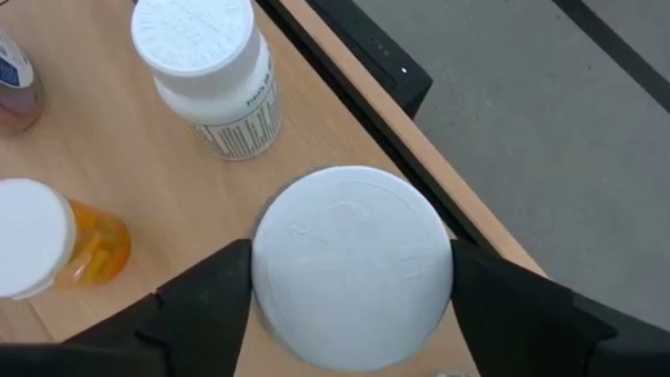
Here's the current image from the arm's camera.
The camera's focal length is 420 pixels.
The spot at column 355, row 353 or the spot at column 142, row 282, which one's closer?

the spot at column 355, row 353

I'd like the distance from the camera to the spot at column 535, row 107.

roughly 1.214 m

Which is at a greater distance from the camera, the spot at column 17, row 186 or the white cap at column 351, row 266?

the spot at column 17, row 186

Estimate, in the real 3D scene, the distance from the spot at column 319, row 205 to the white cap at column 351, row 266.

roughly 0.016 m

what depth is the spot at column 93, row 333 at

roughly 0.059 m

